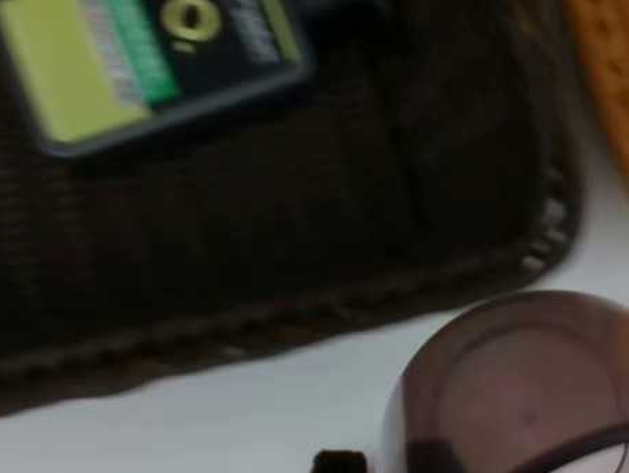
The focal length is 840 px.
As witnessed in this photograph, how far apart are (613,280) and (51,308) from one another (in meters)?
0.210

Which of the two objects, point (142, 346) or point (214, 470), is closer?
point (142, 346)

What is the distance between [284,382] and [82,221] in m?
0.097

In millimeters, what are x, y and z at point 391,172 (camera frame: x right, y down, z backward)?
(30, -25, -332)

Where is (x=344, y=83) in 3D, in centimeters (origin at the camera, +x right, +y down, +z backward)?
(1.2, -6.1, -33.8)

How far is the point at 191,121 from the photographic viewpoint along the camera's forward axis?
0.310 meters

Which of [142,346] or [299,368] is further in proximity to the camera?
[299,368]

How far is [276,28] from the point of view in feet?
1.026

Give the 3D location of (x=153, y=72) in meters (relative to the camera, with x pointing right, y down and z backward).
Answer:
(-0.057, -0.058, -0.307)

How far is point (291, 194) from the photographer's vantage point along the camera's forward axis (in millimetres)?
329

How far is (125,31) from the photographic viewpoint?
0.308m

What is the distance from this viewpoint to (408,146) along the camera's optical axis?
33.3cm

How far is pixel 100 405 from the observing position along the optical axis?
30.8 centimetres

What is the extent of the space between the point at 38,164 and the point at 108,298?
5.8 cm

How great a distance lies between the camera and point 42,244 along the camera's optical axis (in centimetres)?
32.0

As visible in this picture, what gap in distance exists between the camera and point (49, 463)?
1.001ft

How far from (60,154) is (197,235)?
0.056 m

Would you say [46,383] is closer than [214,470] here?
Yes

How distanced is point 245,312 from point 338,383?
0.248ft

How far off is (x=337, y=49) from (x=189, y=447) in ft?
0.540

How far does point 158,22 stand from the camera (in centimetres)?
31.0
